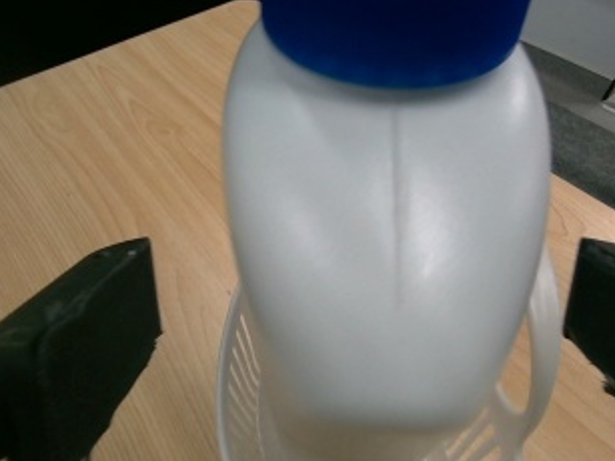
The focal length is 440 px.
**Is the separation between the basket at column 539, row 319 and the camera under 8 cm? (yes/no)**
no

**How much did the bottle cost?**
The photo doesn't show what the bottle cost, so I can't tell.

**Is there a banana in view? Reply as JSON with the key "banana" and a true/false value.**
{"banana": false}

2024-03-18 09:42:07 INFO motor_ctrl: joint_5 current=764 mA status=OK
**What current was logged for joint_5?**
764 mA

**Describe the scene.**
A white plastic bottle with a blue cap stands in a white slotted plastic basket on a light wood-grain surface. Dark gripper fingers show at the left and right edges. A grey floor area is visible at the top right.

